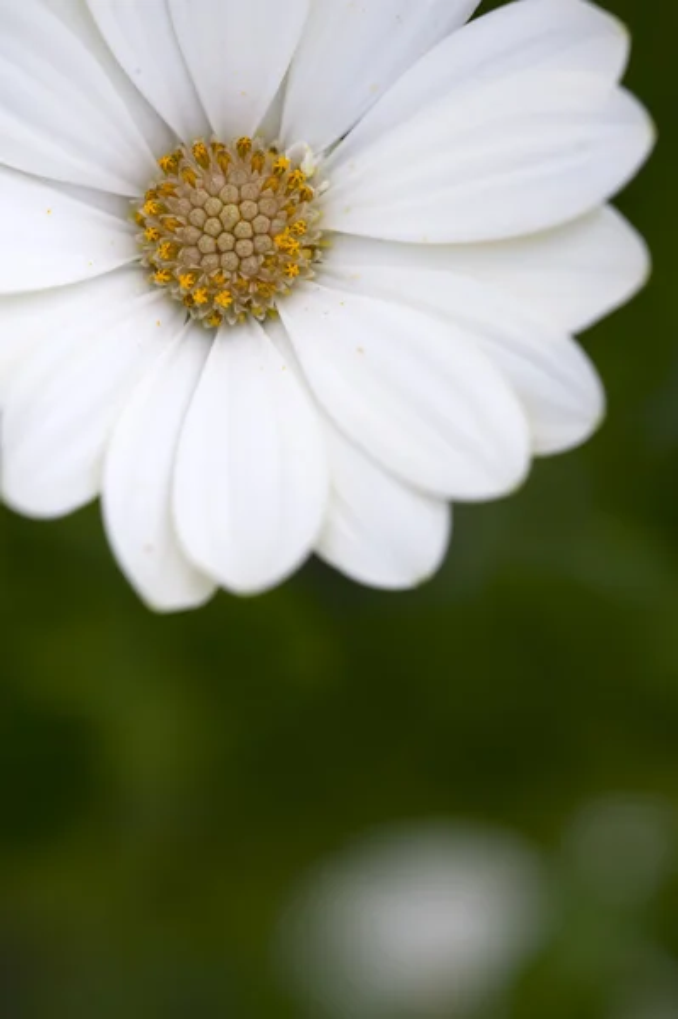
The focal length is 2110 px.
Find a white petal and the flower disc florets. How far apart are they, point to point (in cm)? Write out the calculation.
White petal: pixel (495, 163), depth ≈ 13.6 cm
Flower disc florets: pixel (228, 228), depth ≈ 14.8 cm
Offset in the image plane ≈ 1.8 cm
Depth offset = 14.8 − 13.6 = 1.2 cm
Straight-line distance = √(offset in the image plane² + depth offset²) = √(1.8² + 1.2²) = 2.2 cm
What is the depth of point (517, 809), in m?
0.186
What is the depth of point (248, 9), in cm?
13.8
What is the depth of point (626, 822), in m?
0.184
